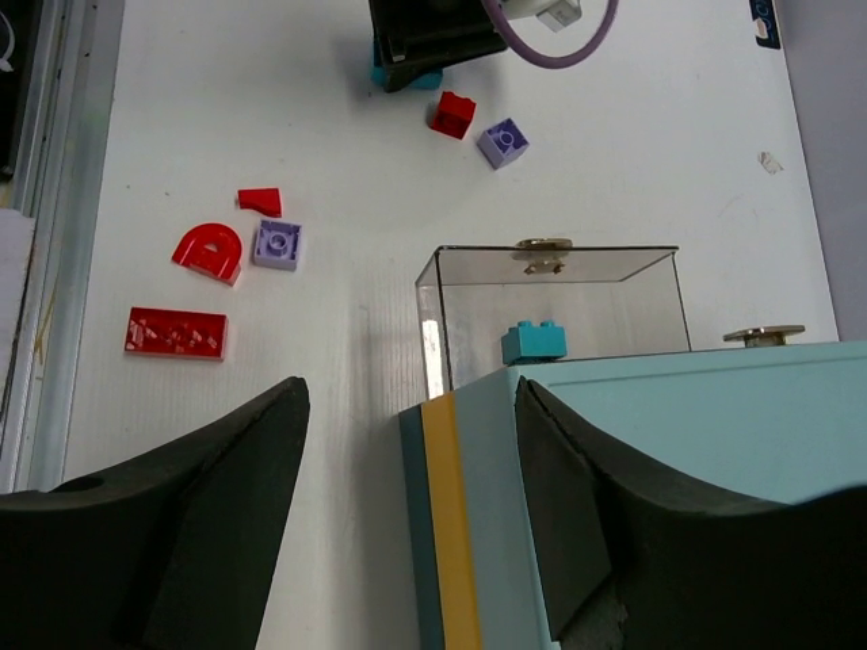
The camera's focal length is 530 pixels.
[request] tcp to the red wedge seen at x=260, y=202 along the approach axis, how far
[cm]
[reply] 26.3 cm from the fingertips.
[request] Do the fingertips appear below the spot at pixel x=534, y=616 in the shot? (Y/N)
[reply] N.
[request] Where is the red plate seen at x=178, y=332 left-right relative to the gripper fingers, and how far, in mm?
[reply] Roughly 177 mm to the left for the red plate seen at x=178, y=332.
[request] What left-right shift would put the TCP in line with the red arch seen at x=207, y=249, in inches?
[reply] Around 6.6 in to the left.
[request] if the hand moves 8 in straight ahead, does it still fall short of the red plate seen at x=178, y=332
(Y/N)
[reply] N
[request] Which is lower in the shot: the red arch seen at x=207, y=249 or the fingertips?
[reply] The fingertips are lower in the shot.
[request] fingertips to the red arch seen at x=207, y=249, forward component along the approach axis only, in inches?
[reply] 8.6 in.
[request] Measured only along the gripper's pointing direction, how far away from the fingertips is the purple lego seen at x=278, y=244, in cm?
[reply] Approximately 23.7 cm.
